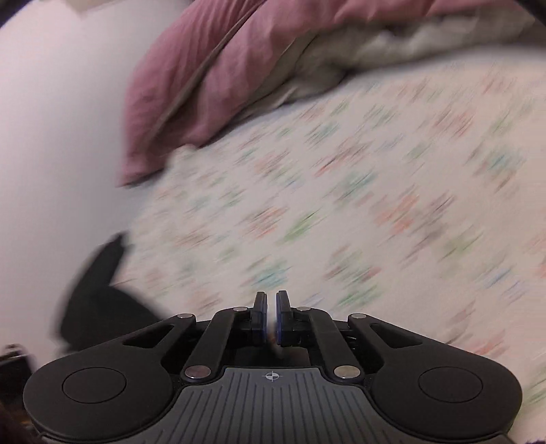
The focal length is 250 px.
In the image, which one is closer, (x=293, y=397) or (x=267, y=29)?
(x=293, y=397)

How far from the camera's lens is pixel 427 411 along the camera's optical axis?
35 mm

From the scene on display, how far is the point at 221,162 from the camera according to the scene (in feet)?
1.360

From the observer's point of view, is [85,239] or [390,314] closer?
[390,314]

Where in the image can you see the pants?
[96, 301]

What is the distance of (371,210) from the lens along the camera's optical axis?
0.602ft

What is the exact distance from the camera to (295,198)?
0.247 meters

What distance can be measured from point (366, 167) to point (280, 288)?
0.131 metres

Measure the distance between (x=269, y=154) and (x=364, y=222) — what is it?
196mm

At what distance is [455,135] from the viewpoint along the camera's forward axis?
16.5 centimetres

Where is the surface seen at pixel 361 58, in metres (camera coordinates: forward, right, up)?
(0.295, 0.133, 0.270)

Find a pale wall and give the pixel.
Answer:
(51, 137)

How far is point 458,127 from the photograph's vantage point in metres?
0.166

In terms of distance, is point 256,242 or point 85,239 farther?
point 85,239

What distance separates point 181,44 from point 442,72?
48.8cm

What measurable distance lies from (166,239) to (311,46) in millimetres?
388

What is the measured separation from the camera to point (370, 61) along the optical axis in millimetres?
291

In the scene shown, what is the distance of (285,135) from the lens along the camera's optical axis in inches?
13.30

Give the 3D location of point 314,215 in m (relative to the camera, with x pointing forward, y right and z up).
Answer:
(0.217, 0.036, 0.018)
